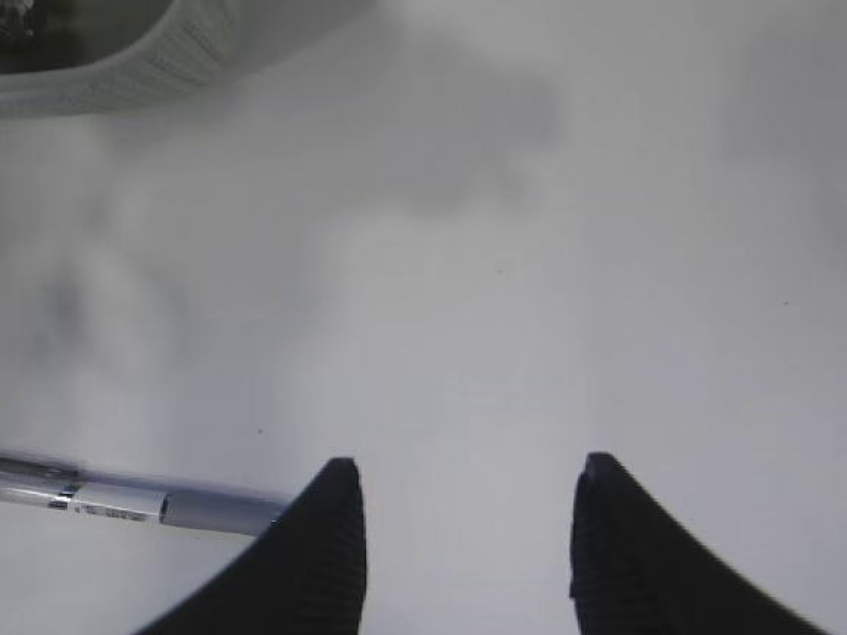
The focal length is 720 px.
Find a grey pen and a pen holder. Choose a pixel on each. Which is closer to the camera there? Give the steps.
Grey pen: pixel (31, 481), depth ≈ 26.7 cm
Pen holder: pixel (174, 52), depth ≈ 19.1 cm
Compare the depths: 19.1 < 26.7
Closer: pen holder
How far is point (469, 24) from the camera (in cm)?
27.2
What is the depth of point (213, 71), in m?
0.237
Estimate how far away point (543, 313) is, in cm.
28.4
